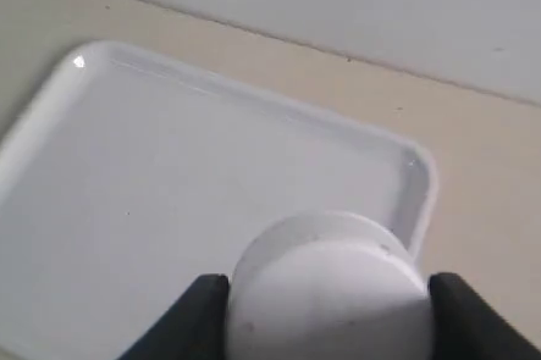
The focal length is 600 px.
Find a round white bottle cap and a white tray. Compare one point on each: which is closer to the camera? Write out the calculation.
Round white bottle cap: at (331, 322), depth ~ 9.7 cm
White tray: at (133, 182), depth ~ 37.1 cm
Compare the depths: 9.7 < 37.1
Closer to the camera: round white bottle cap
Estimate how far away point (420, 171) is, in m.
0.356
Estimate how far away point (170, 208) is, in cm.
36.0
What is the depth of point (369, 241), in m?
0.103
